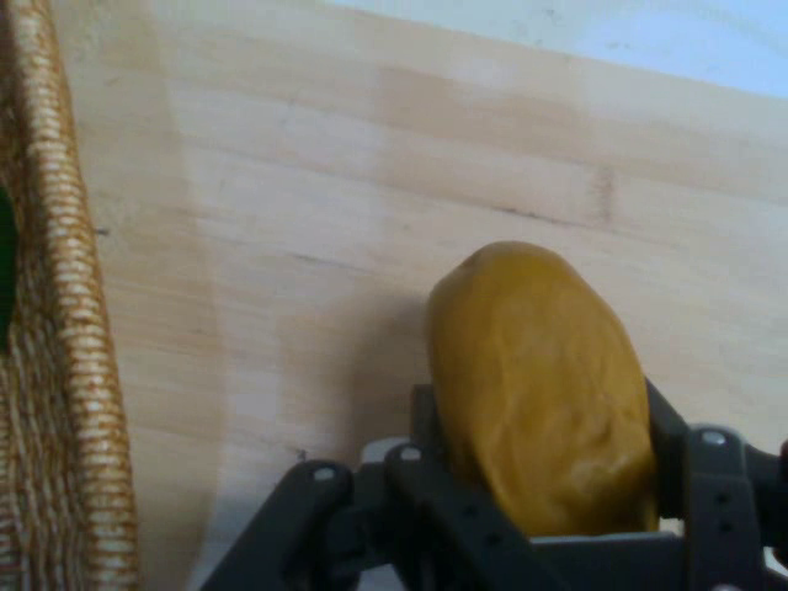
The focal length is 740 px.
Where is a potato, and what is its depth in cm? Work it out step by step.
Pixel: (542, 381)
Endpoints: (436, 400), (644, 379)
Size in the image = √((644 - 436)² + (400 - 379)²) = 209 px
Real size ≈ 4.4 cm
Distance = focal length × real size / size in the image = 740 × 4.4 / 209 = 15.6 cm
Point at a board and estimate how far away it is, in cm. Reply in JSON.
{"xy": [308, 186], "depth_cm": 25.0}
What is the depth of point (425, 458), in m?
0.134
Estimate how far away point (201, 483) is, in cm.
21.7
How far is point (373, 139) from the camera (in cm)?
25.8
